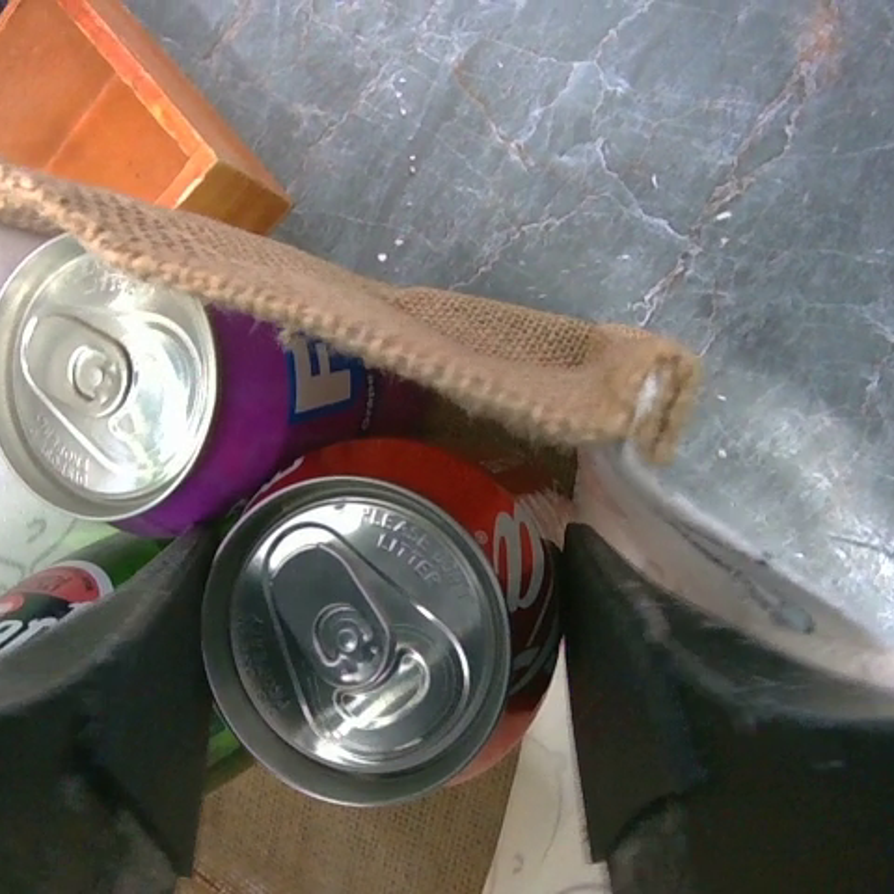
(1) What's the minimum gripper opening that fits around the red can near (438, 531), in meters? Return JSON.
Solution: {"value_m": 0.060}
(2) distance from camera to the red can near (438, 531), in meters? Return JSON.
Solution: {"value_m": 0.111}
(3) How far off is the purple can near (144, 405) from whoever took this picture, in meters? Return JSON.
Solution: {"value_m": 0.130}
